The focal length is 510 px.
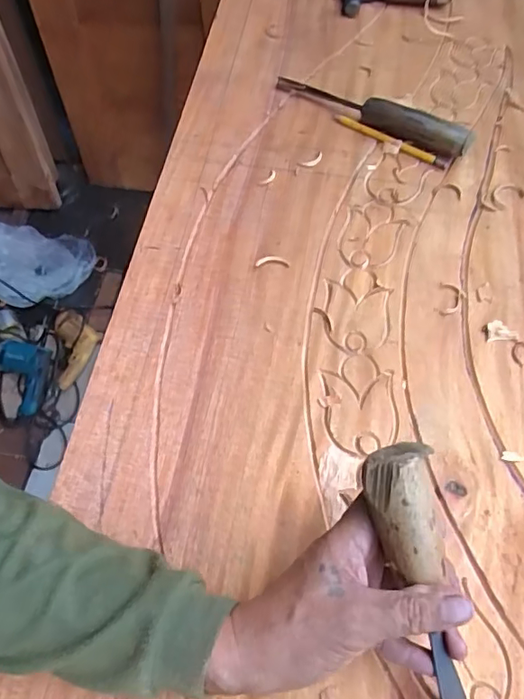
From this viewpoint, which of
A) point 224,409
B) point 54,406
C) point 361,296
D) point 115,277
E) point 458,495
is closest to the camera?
point 458,495

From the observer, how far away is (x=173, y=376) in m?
0.45

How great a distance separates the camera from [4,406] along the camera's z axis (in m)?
1.45

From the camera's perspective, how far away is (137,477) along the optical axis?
408 mm

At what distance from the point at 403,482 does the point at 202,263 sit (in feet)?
1.02

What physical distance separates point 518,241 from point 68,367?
1.29m

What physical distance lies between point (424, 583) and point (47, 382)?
1.39 meters

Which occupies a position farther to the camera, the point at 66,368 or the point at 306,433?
the point at 66,368

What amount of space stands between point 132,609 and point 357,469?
0.647 feet

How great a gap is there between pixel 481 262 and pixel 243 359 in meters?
0.26

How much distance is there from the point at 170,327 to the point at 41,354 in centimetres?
115.0

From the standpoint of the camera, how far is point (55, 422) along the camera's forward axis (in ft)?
4.84

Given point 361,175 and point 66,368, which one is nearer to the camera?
point 361,175

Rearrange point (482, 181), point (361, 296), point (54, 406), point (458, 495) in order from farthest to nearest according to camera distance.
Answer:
1. point (54, 406)
2. point (482, 181)
3. point (361, 296)
4. point (458, 495)

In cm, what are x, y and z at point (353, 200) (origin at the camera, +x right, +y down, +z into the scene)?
(9.9, -15.9, 55.5)

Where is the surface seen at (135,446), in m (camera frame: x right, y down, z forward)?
(-0.103, 0.080, 0.422)

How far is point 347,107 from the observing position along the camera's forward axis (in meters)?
0.61

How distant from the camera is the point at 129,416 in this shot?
0.43m

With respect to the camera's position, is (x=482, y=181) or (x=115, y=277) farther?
(x=115, y=277)

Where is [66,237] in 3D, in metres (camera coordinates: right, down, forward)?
(-0.639, -0.364, 1.717)

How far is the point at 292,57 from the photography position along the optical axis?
671 mm

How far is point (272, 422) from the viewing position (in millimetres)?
428

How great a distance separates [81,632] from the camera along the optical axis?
28.8cm
